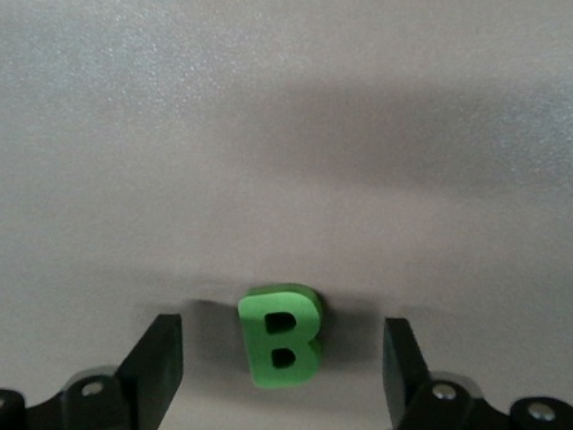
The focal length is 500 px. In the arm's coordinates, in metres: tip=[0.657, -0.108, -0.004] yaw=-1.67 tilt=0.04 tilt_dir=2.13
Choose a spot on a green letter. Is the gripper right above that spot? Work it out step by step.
Green letter: pixel (278, 314)
Where the gripper would land: (281, 353)
Gap right in the image ≈ 0.000 m
Gap up in the image ≈ 0.014 m
Image right, in the arm's axes = (cos(yaw), sin(yaw)) = (cos(-1.67), sin(-1.67)) = (-0.099, -0.995)
Image up, in the arm's axes = (-sin(yaw), cos(yaw)) = (0.995, -0.099)
Move = gap right × image right + gap up × image up = 0.000 × (-0.099, -0.995) + 0.014 × (0.995, -0.099) = (0.014, -0.001) m
Target = tip + move = (0.657, -0.108) + (0.014, -0.001) = (0.671, -0.109) m
Length of the move = √(0.014² + (-0.001)²) = 0.014 m
Lined up (within 0.02 m)? 0.014 < 0.02, so yes
